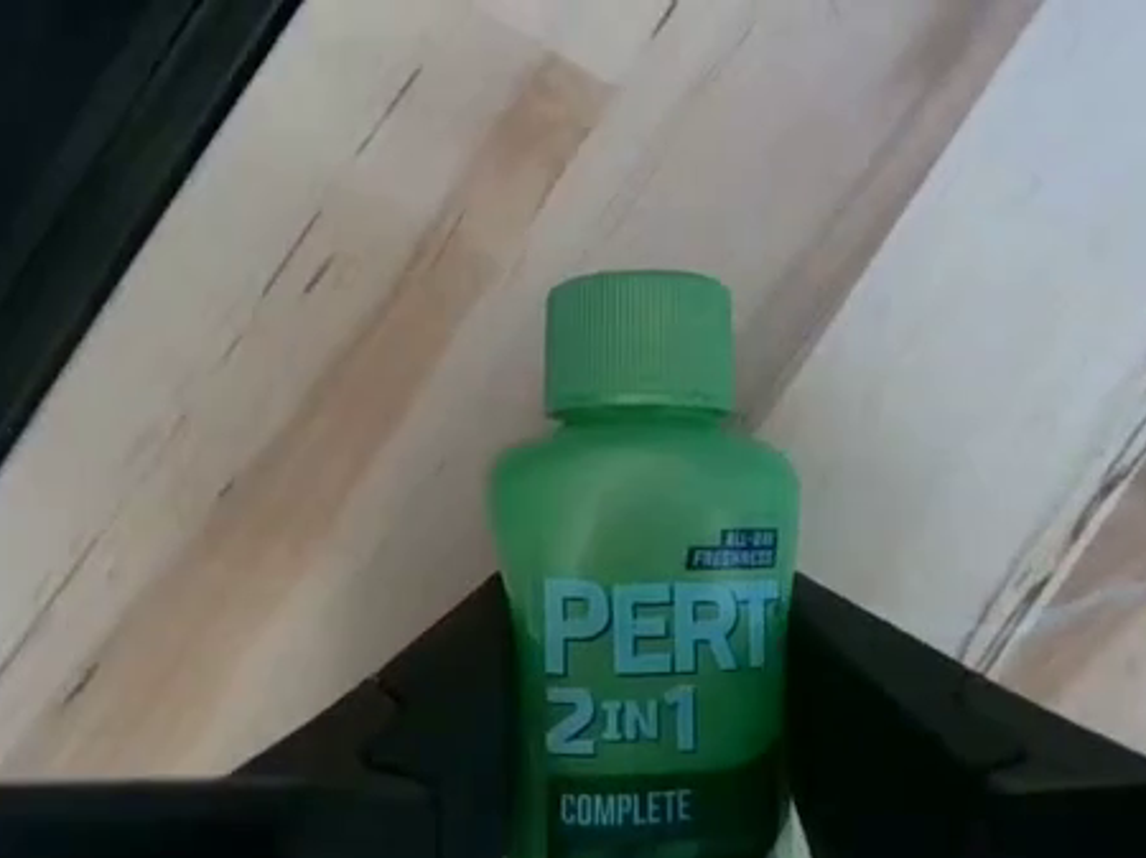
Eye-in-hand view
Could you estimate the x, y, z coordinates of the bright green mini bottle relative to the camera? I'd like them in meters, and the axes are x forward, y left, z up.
(0.081, -0.007, -0.004)
